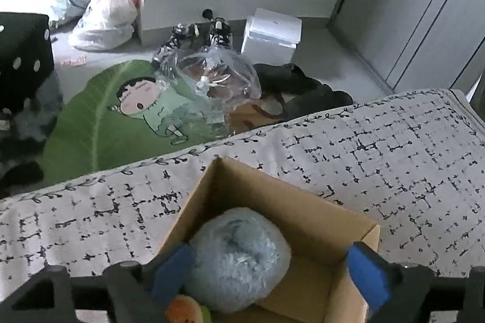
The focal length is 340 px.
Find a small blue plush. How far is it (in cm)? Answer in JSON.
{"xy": [244, 254], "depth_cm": 25.7}
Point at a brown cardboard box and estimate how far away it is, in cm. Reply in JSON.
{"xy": [317, 301], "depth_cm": 31.1}
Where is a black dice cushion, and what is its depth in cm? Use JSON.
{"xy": [3, 61], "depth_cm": 72.2}
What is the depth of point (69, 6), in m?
1.09
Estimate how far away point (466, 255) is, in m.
0.39
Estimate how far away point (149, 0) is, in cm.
107.9
